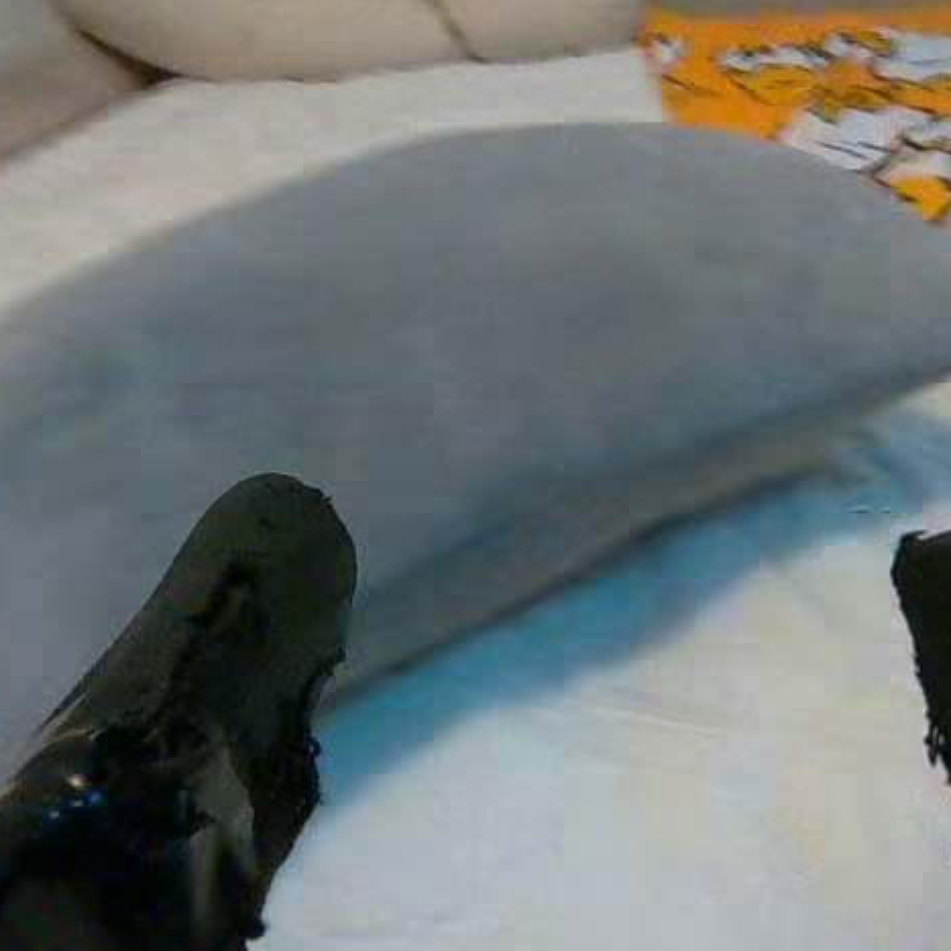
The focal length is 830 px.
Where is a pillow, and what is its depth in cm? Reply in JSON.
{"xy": [530, 347], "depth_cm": 24.3}
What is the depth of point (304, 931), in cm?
25.1
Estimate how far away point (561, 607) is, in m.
0.33
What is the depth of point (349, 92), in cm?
99.4
